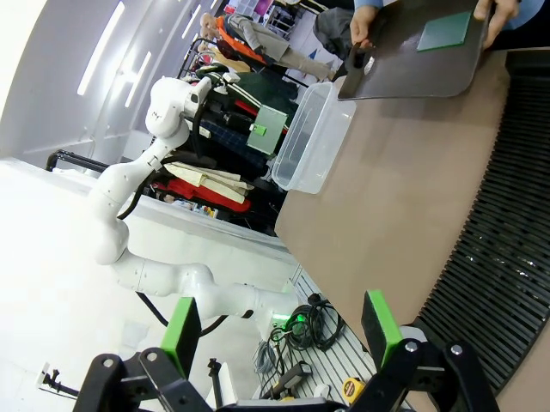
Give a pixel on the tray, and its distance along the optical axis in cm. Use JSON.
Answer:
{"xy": [405, 61], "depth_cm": 52.0}

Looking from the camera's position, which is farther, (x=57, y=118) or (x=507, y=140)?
(x=57, y=118)

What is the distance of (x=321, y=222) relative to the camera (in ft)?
2.667

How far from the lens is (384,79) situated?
1.876 ft

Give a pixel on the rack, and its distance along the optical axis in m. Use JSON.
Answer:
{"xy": [508, 257], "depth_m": 0.304}

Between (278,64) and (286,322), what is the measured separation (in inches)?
114.25

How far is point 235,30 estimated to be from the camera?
288.4cm

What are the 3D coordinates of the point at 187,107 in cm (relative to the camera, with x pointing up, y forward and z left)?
(27.6, 76.7, 23.2)

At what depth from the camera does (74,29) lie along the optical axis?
1.939 meters

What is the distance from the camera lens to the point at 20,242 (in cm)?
162.4

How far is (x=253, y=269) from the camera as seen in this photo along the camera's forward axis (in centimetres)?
211.8

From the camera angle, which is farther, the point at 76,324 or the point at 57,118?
the point at 57,118

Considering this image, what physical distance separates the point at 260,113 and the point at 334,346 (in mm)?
669

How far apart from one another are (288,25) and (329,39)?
548.1cm

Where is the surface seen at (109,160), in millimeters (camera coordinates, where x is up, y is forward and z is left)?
(907, 4909, 2940)

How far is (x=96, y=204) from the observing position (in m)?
0.772

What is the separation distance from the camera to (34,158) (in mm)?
2151

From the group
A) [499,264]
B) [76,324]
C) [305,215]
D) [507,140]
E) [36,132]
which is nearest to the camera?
[499,264]

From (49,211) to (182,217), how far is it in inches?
37.74
